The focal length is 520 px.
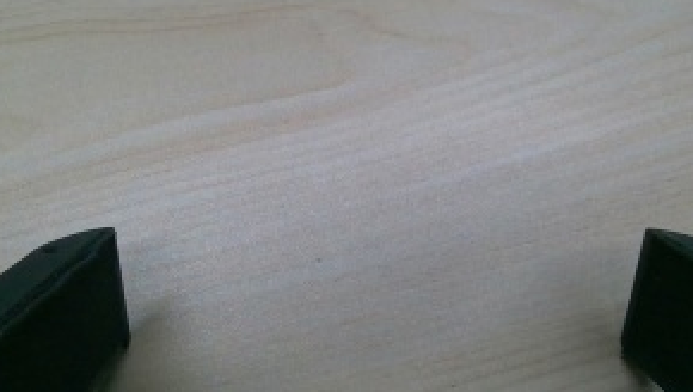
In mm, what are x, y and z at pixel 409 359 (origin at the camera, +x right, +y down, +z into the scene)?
(12, 31, 97)

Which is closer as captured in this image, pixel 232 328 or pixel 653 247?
pixel 653 247

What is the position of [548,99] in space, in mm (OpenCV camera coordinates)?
(48, -23, 128)

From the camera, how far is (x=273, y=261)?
0.350 ft

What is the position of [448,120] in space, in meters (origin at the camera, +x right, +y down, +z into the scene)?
(0.024, -0.018, 0.124)

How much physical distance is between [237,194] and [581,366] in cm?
7.7

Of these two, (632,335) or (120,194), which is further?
(120,194)

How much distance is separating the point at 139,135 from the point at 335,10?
0.199ft

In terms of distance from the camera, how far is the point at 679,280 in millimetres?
73

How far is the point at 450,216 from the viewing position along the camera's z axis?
112 millimetres

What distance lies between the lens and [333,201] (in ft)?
0.37

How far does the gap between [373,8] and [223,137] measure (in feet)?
0.18

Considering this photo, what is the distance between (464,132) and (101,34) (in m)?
0.10

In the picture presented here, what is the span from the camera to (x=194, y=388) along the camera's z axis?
0.309ft

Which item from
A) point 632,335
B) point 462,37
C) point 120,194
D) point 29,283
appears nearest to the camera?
point 29,283

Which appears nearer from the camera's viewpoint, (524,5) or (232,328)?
(232,328)

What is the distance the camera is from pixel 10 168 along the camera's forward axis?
0.12 m

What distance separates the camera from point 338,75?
0.13m

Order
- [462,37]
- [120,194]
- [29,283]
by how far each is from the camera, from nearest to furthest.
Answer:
[29,283] < [120,194] < [462,37]

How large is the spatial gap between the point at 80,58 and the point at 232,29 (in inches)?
1.56

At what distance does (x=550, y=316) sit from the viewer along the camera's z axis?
0.335ft

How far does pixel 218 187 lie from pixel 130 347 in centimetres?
3.8

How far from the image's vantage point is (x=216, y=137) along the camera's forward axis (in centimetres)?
12.1
